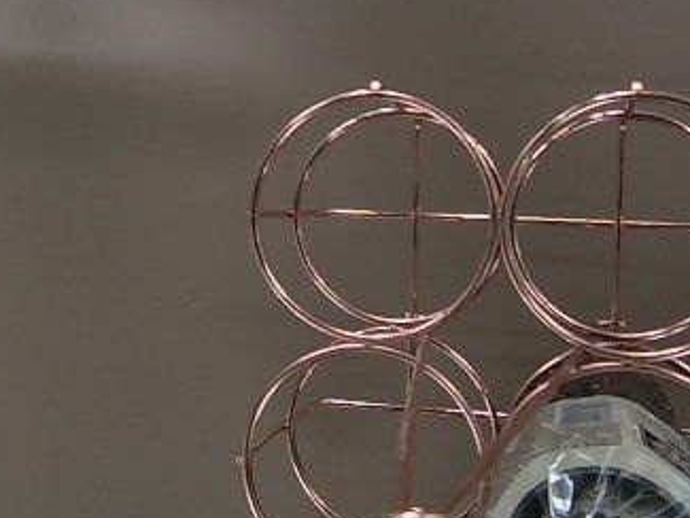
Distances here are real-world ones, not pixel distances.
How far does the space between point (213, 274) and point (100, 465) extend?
0.133 meters

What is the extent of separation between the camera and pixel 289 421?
56.1 centimetres

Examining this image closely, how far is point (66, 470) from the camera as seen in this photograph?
59.5 cm

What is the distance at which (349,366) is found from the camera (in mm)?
560

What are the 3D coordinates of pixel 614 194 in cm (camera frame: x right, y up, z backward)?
(14.4, 3.5, -53.4)

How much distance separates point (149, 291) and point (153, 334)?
0.084 feet

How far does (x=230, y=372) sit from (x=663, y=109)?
282mm

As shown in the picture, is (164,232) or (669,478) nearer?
(669,478)

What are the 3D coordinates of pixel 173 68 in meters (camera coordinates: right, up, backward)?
(-0.105, 0.116, -0.597)

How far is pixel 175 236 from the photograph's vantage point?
1.934 ft

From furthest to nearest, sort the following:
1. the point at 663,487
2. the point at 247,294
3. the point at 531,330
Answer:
the point at 247,294, the point at 531,330, the point at 663,487

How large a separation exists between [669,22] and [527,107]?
86mm

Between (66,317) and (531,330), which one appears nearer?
(531,330)

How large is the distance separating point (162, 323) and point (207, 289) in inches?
1.36

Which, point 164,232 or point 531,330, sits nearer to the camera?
point 531,330

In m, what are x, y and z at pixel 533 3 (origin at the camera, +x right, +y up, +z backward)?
(0.105, 0.143, -0.550)

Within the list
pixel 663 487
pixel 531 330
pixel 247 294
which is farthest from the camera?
pixel 247 294

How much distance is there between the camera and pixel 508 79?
0.550m

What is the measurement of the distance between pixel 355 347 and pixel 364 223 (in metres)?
0.070

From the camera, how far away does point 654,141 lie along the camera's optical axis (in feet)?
1.740

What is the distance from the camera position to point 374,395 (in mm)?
556

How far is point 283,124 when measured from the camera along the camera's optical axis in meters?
0.581

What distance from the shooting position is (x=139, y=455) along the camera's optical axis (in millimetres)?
586
